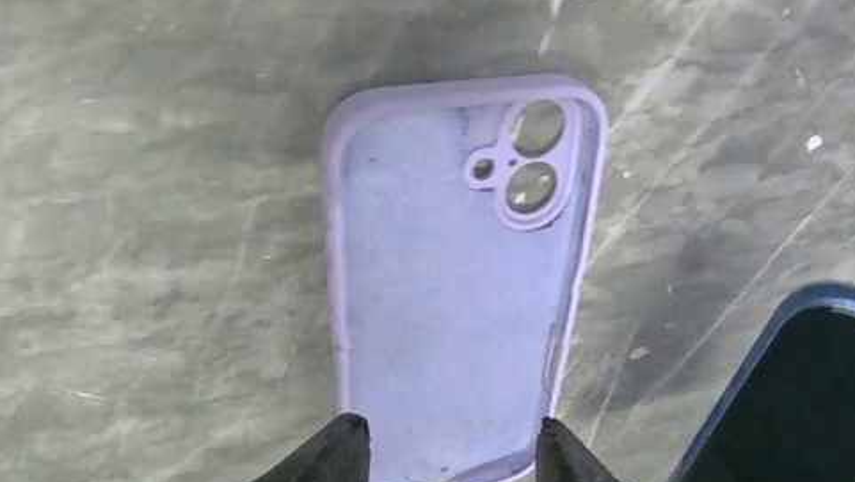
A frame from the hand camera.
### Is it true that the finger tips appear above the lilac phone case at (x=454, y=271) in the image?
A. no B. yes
A. no

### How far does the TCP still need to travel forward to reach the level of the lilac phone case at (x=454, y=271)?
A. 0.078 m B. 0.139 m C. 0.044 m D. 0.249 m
A. 0.078 m

